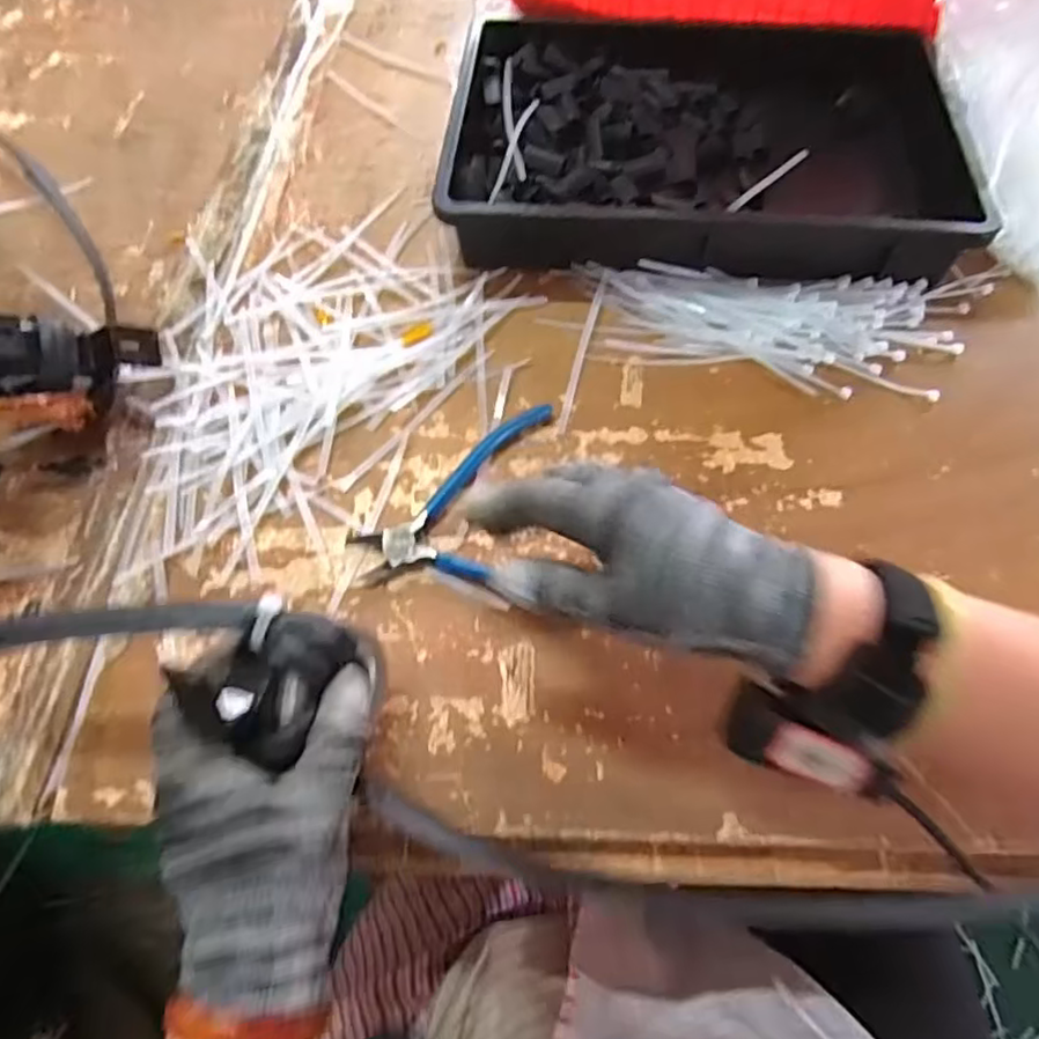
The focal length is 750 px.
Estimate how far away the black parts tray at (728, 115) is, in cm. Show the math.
Edges: (433, 186), (985, 200)
True size ≈ 43.2 cm
Apparent size = √((985 - 433)² + (200 - 186)²) = 552 px
Distance from the camera = focal length × true size / apparent size = 750 × 43.2 / 552 = 58.7 cm
